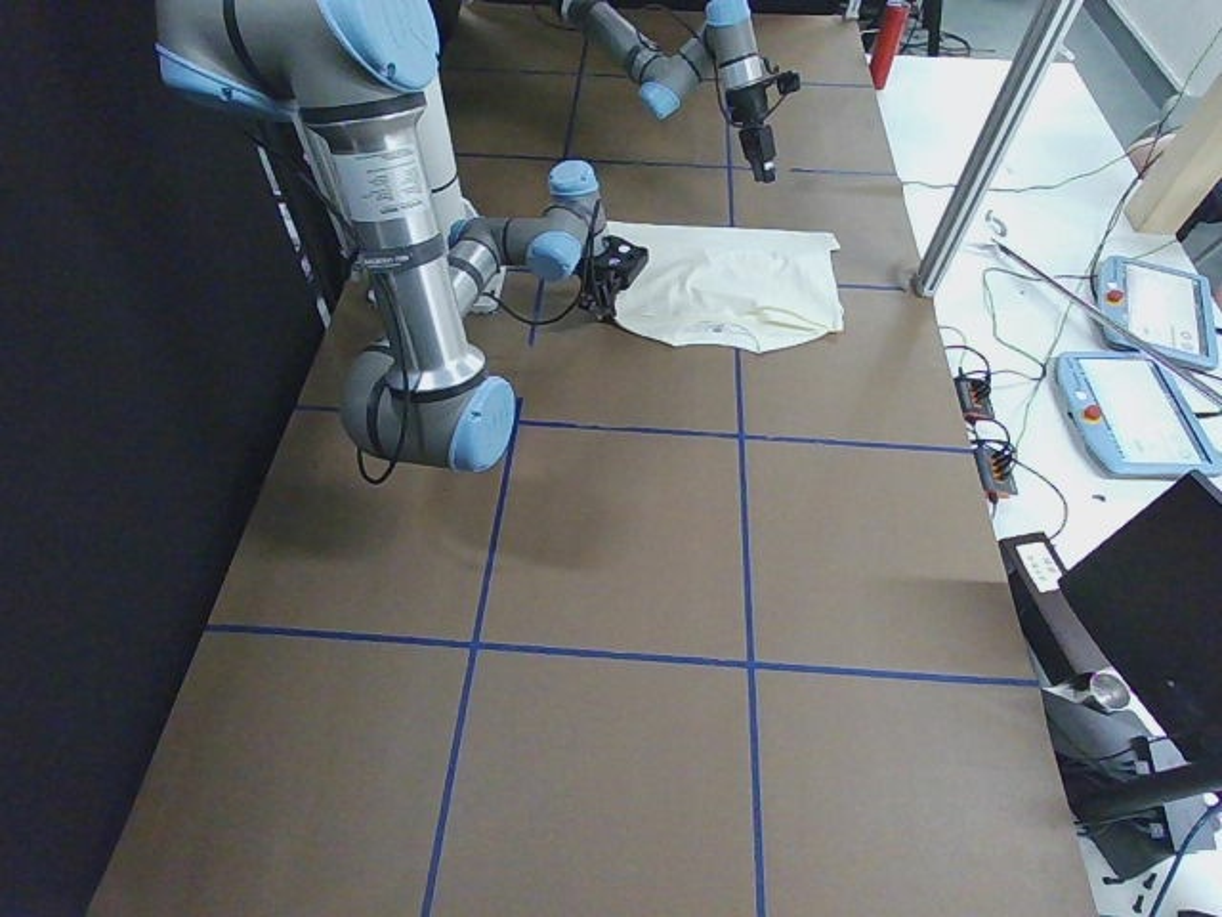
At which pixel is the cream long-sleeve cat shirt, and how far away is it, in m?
(751, 289), 1.442 m
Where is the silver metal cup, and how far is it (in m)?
(1108, 690), 1.061 m
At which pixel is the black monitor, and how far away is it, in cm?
(1152, 591), 86.2 cm
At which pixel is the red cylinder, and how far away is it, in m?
(892, 29), 1.964 m
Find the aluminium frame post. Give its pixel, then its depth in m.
(1024, 83), 1.074 m
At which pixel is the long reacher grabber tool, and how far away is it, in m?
(1171, 363), 1.417 m
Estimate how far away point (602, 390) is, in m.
1.287
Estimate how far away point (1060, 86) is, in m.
2.100
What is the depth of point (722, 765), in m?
0.930
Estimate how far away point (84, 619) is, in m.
0.859
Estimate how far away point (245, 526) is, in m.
1.142
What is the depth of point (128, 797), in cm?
91.4
